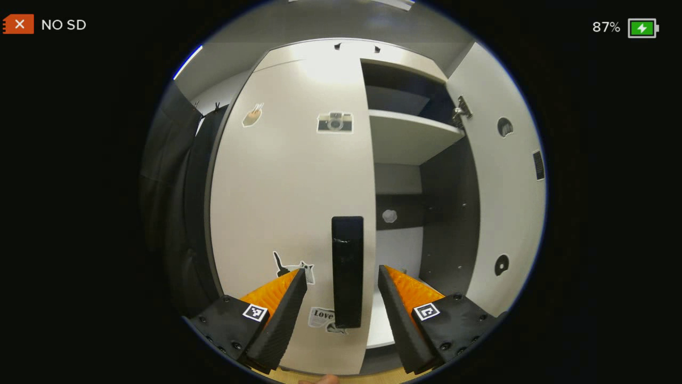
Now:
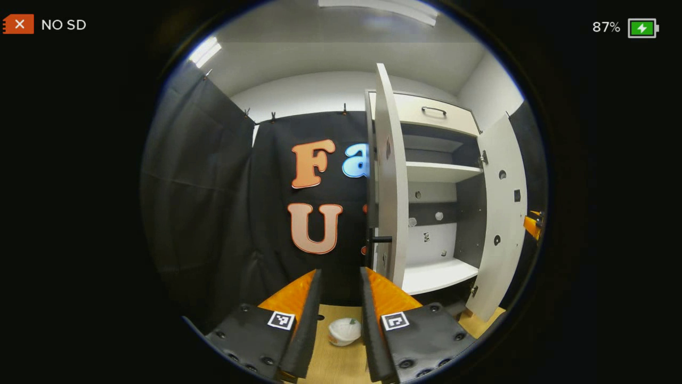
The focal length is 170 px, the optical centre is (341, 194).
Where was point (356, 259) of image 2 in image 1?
hidden
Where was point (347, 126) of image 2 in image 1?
hidden
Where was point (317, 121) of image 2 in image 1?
hidden
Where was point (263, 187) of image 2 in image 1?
[198, 179]
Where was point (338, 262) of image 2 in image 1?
hidden
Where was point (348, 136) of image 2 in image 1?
hidden
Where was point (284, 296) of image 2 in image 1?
on the gripper
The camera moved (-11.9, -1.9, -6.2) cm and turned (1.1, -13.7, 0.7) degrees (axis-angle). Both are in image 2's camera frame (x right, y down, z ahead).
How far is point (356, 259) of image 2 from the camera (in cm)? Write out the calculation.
Match in image 1: hidden, so can't triangulate
Depth ≈ 64.7 cm
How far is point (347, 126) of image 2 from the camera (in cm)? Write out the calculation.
Match in image 1: hidden, so can't triangulate
Depth ≈ 70.3 cm
